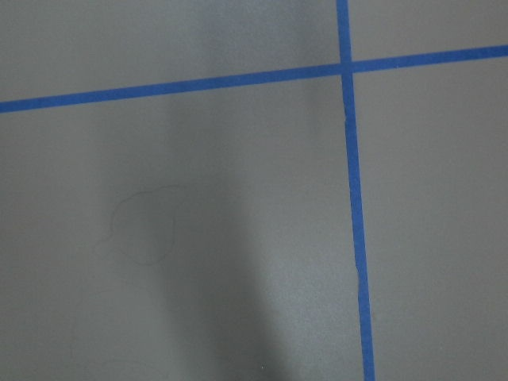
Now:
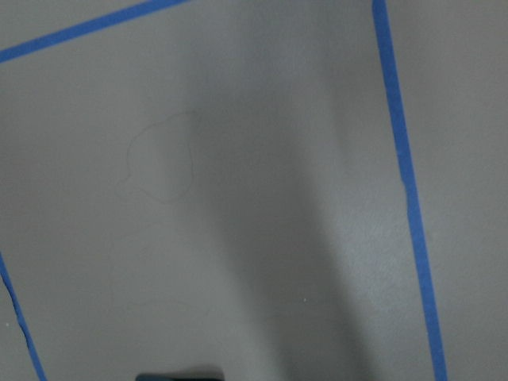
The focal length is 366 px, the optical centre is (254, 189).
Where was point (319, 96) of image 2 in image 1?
[235, 259]
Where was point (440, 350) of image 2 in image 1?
out of view
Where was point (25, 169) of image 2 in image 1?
out of view
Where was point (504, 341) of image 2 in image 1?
out of view
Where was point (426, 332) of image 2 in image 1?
out of view
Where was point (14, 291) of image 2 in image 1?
out of view
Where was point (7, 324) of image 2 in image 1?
out of view
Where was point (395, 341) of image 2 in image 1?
out of view
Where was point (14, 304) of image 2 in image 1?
out of view
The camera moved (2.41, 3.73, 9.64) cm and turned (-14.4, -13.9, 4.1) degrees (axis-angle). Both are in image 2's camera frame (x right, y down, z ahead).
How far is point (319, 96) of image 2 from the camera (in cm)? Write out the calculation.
Same point in image 1: (235, 259)
Lens distortion: small
With the camera's turn undone = (235, 259) rotated by (14.4, 13.9, -4.1) degrees = (326, 164)
Parallax in y = 164 - 96 = 68 px
Pixels from centre = 164 - 189 = -25 px
Depth = (focal length · move down - pixels from centre · move ahead) / parallax = (366 · 3.73 - (-25) · 9.64) / 68 = (1365.18 - (-241)) / 68 = 1606.18 / 68 = 23.6 cm
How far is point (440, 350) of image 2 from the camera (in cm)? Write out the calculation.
Same point in image 1: out of view, so can't triangulate
Depth by eye ≈ 27.6 cm
